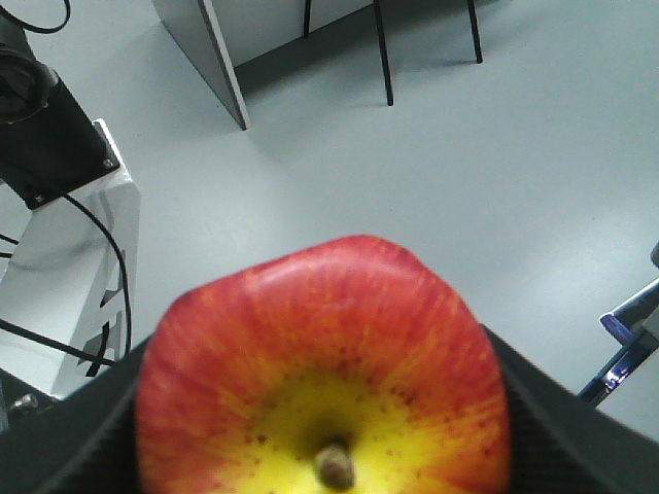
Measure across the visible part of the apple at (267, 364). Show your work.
True span ≈ 6.3 cm
Edge pixels: (143, 364), (497, 364)
Span in pixels = 497 - 143 = 354 px
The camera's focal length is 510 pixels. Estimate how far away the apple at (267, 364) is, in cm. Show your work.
Depth = focal length · true span / span in pixels = 510 · 6.3 / 354 = 9.1 cm
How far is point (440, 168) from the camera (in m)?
1.47
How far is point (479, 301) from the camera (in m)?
1.22
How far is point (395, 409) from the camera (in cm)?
8.8
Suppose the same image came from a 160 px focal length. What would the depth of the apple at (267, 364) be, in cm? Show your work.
Depth = focal length · true span / span in pixels = 160 · 6.3 / 354 = 2.8 cm
